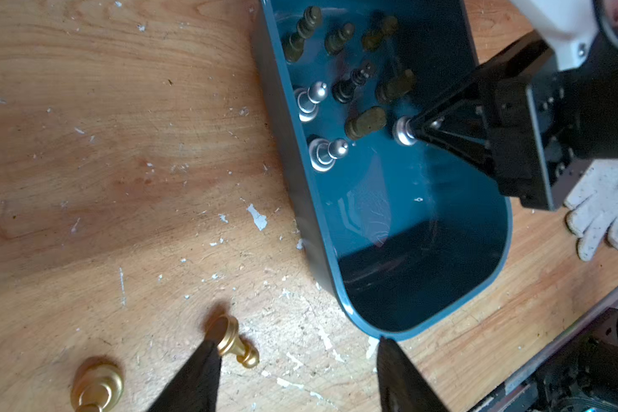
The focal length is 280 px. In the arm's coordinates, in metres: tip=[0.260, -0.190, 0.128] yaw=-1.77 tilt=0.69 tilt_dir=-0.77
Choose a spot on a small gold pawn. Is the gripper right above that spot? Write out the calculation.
Small gold pawn: pixel (223, 330)
Spot straight below the gripper: (229, 284)
Error right in the image ≈ -0.007 m
Error up in the image ≈ -0.023 m
Image right, in the arm's axes = (cos(yaw), sin(yaw)) = (cos(-1.77), sin(-1.77)) = (-0.198, -0.980)
Image up, in the arm's axes = (-sin(yaw), cos(yaw)) = (0.980, -0.198)
Move = error right × image right + error up × image up = -0.007 × (-0.198, -0.980) + (-0.023) × (0.980, -0.198) = (-0.021, 0.011) m
New position = tip + move = (0.260, -0.190) + (-0.021, 0.011) = (0.239, -0.179) m
Distance to move = √((-0.021)² + 0.011²) = 0.024 m
Lined up (within 0.02 m)? 0.024 ≥ 0.02, so no
